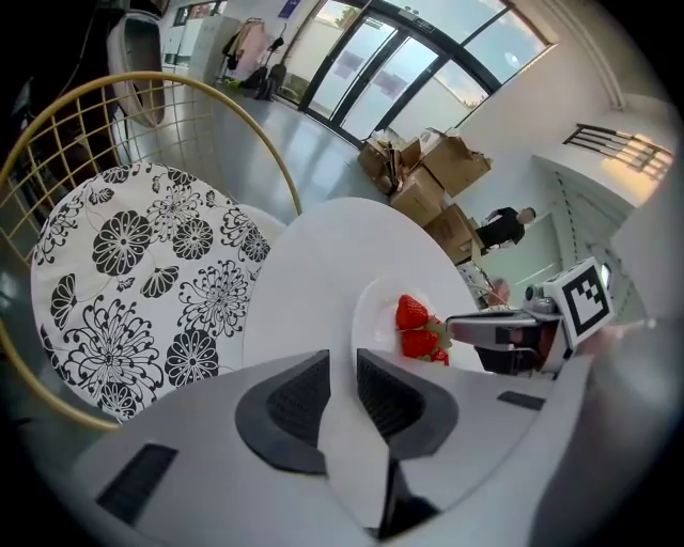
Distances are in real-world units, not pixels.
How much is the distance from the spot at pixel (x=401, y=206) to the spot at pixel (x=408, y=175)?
I get 21.1 inches.
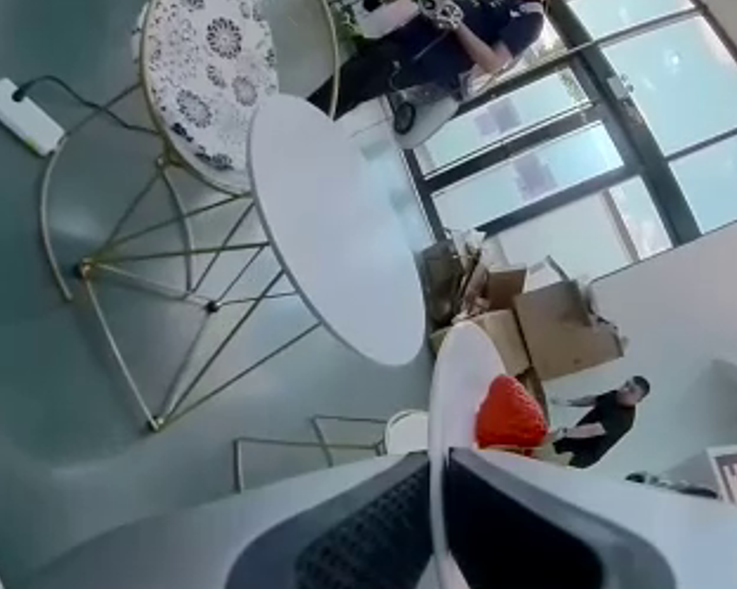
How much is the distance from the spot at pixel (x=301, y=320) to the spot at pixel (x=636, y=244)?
I get 139.2 inches.
